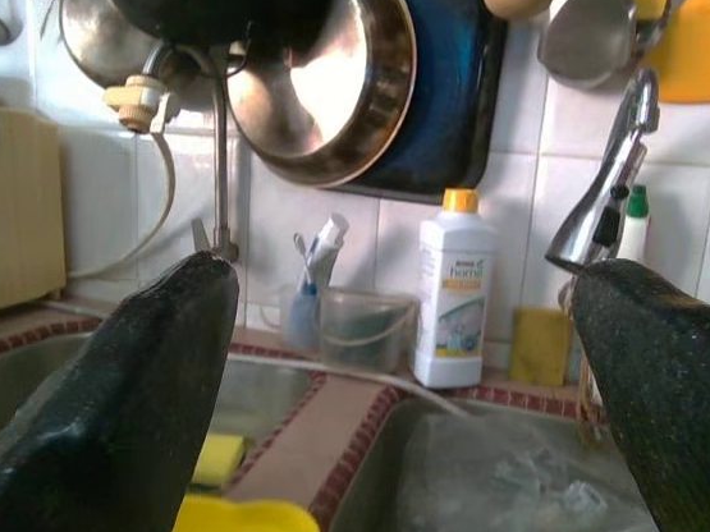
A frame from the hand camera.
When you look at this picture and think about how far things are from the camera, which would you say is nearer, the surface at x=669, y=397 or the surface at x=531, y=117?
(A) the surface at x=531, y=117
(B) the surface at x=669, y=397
B
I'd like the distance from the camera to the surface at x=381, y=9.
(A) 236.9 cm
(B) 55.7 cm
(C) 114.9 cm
B
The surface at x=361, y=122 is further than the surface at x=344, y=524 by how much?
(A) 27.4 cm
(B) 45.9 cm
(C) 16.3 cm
C
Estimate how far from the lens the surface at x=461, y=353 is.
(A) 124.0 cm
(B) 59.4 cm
B
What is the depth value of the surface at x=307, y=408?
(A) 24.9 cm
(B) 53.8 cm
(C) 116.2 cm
B
